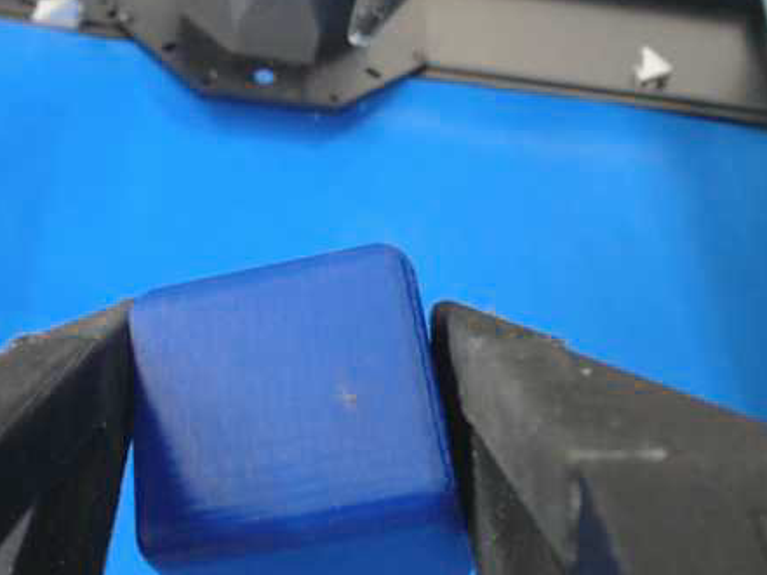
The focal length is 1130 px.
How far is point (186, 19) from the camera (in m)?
0.71
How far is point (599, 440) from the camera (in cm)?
9.4
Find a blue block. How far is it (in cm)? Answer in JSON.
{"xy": [293, 429], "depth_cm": 13.0}
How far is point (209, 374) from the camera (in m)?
0.14
